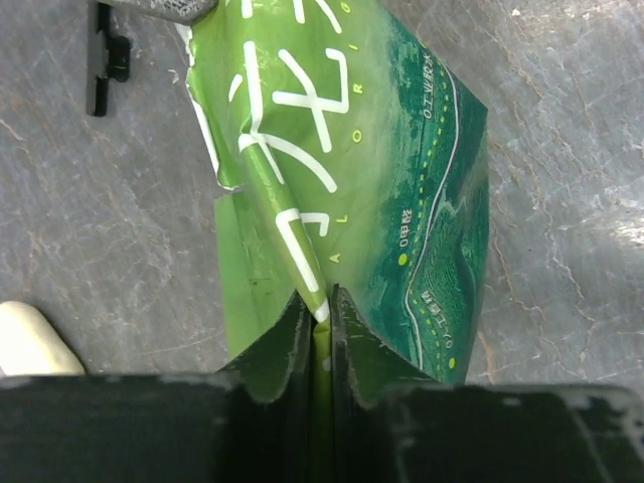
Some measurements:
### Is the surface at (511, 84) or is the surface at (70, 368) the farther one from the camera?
The surface at (70, 368) is deeper.

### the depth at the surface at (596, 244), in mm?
The surface at (596, 244) sits about 255 mm away.

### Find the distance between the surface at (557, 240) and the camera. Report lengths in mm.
263 mm, roughly.

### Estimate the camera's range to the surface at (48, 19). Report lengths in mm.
Depth: 388 mm.

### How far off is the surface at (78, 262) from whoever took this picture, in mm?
The depth is 435 mm.

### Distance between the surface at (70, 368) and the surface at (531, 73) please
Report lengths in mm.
That's roughly 481 mm.

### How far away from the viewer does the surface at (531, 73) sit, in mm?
It's about 251 mm away.

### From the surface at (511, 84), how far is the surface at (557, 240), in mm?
99 mm or so.

